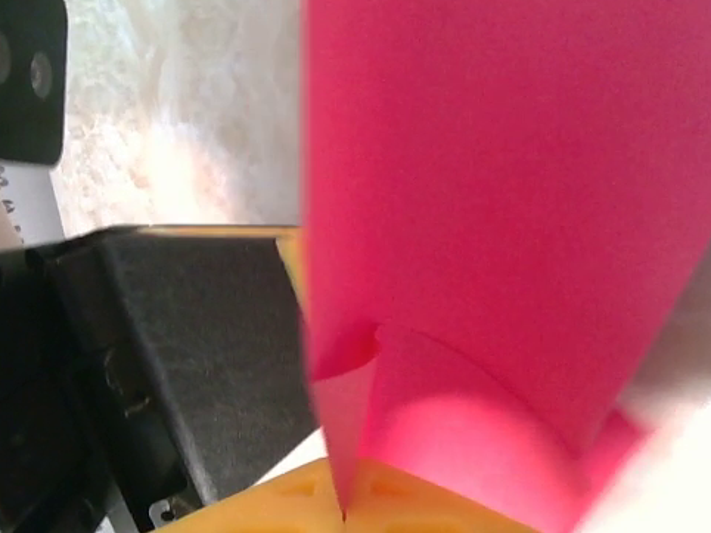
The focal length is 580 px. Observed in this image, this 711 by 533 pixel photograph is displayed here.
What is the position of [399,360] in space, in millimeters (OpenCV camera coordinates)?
(8, 18, 110)

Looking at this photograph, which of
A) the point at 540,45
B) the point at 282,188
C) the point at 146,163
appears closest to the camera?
the point at 540,45

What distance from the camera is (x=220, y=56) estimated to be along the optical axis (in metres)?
0.20

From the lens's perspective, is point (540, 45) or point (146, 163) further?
point (146, 163)

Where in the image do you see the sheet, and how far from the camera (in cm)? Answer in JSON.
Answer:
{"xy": [521, 129], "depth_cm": 9.9}

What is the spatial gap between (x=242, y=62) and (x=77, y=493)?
13.4 centimetres

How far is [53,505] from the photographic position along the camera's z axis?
96 mm

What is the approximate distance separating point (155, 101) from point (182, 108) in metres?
0.03

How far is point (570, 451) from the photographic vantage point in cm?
11.1

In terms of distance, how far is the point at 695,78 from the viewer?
0.08 m

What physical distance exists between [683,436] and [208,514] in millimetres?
77

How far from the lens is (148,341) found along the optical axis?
102mm

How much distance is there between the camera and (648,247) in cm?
9.0

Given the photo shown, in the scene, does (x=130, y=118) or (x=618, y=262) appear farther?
(x=130, y=118)

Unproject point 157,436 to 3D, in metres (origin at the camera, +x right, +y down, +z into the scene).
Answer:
(-0.037, 0.031, 0.106)

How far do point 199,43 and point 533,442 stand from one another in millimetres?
172

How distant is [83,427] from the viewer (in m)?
0.10

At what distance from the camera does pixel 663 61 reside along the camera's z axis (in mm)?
82
